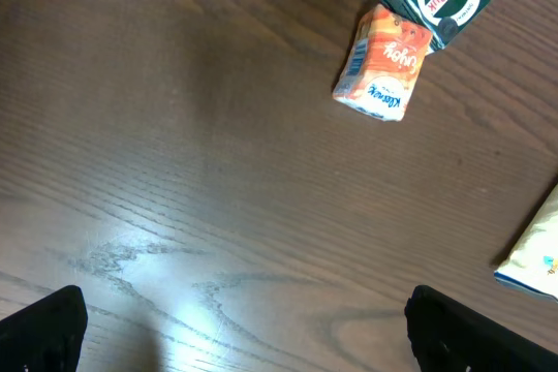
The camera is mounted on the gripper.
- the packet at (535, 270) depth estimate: 32.3 centimetres
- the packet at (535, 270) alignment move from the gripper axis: 28.6 centimetres right; 14.3 centimetres down
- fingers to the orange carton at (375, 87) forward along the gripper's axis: 18.8 centimetres
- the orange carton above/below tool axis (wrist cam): 2.9 centimetres up
